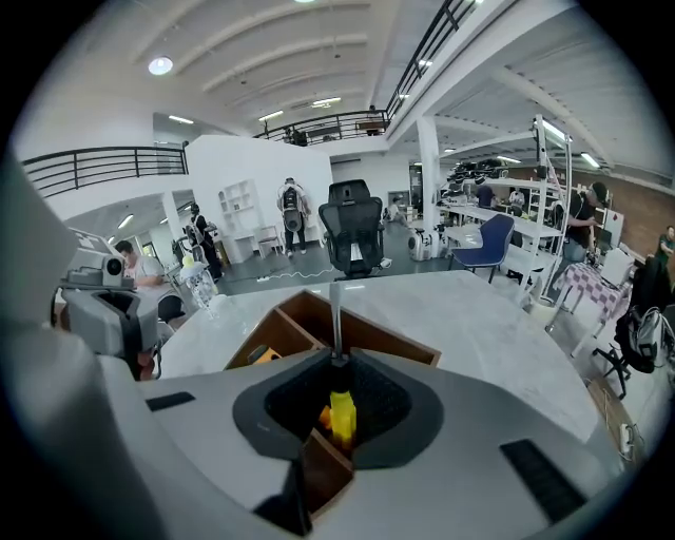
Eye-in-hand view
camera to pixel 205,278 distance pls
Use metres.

0.46 m.

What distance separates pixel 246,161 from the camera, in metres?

3.01 m.

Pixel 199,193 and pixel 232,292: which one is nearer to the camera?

Pixel 232,292.

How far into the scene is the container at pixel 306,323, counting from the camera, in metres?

0.25 m.

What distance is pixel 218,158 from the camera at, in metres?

2.87 m.

